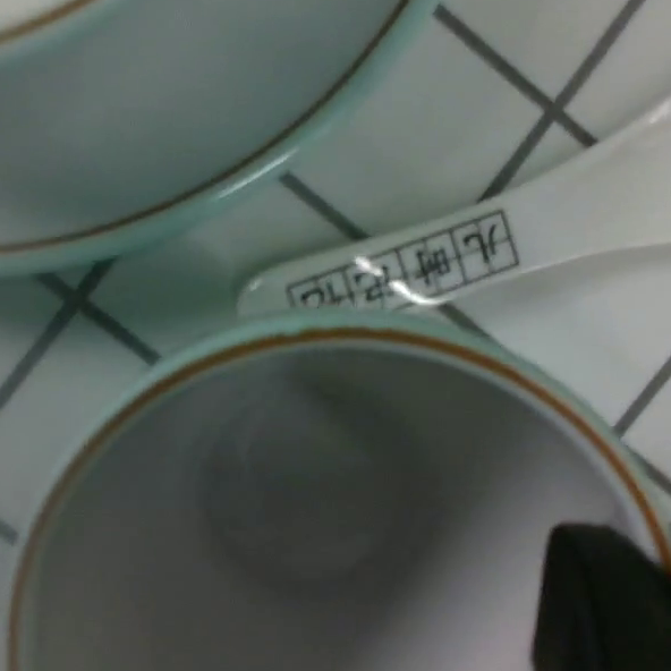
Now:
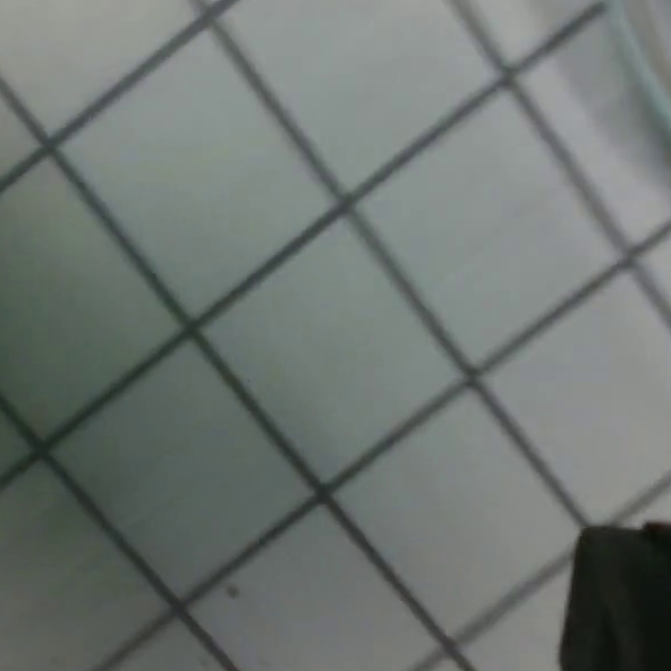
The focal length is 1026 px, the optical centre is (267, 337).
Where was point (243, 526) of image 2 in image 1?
out of view
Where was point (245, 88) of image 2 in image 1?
out of view
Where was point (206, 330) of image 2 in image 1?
out of view
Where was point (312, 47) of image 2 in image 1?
out of view
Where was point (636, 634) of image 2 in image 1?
on the gripper
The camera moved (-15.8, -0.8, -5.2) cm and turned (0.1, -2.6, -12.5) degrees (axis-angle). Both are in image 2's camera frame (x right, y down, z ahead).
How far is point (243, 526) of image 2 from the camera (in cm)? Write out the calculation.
In image 1: out of view, so can't triangulate
Estimated depth ~ 23.2 cm
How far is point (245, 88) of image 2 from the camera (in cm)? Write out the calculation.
In image 1: out of view, so can't triangulate
Estimated depth ~ 21.5 cm
